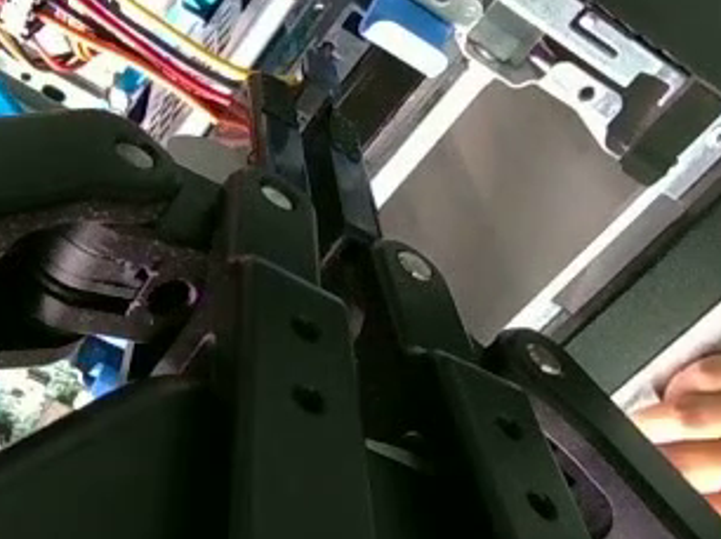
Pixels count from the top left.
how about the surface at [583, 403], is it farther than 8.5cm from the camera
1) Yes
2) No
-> 1) Yes
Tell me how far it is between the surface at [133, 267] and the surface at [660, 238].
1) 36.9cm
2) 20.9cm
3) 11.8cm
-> 3) 11.8cm
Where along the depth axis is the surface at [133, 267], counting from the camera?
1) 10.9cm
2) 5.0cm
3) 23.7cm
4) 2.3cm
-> 1) 10.9cm
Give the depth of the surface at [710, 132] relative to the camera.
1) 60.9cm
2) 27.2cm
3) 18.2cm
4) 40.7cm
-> 3) 18.2cm
